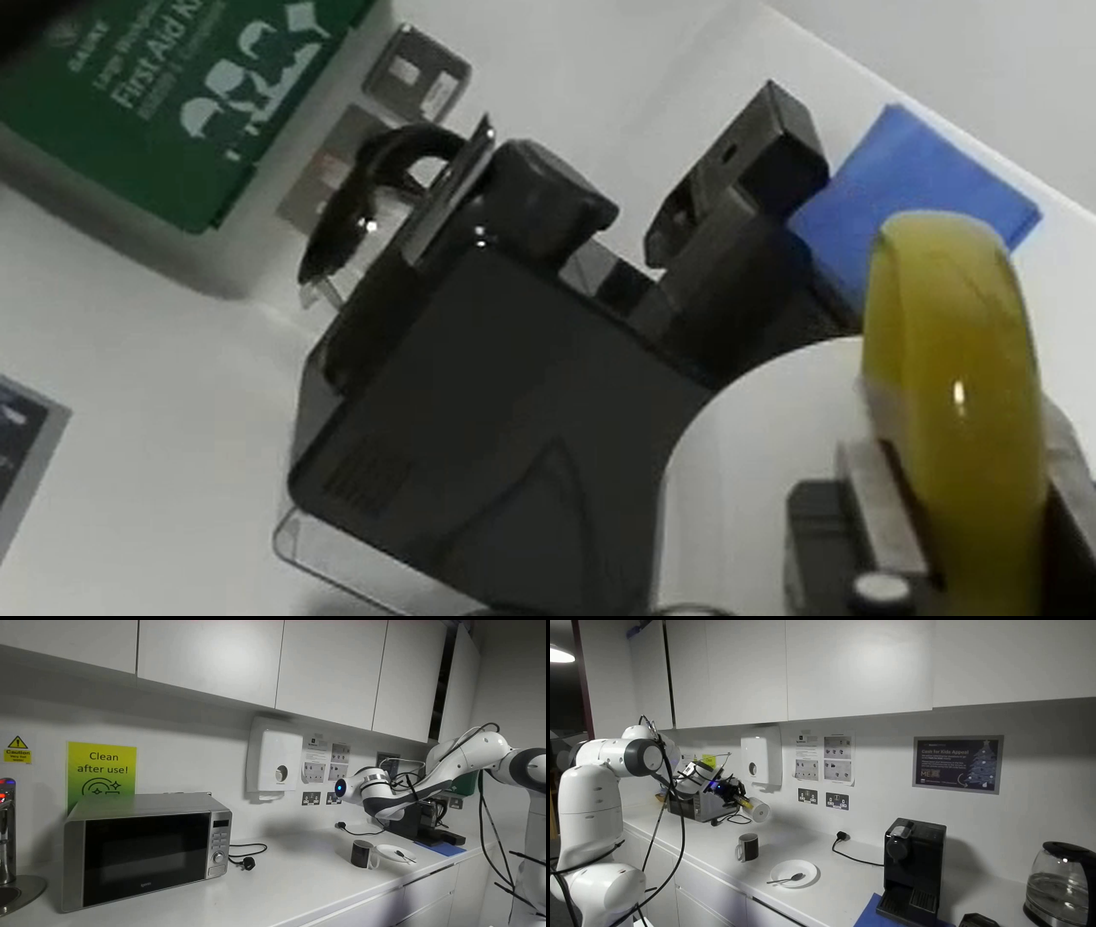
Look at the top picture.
(1) Let me know the depth of pixel column 854, row 39. Roughly is fine.
Solution: approx. 1.4m
(2) So how far is pixel column 432, row 520 from pixel column 854, row 39? Roughly is fine.
Solution: approx. 0.9m
(3) Tell me: pixel column 802, row 277 or pixel column 291, row 164, which is nearer the camera?
Solution: pixel column 802, row 277
(4) Could you estimate how far pixel column 210, row 77 is from the camera? Roughly is fine.
Solution: approx. 1.3m
(5) What is the depth value of pixel column 432, row 520? Roughly is fine.
Solution: approx. 0.8m
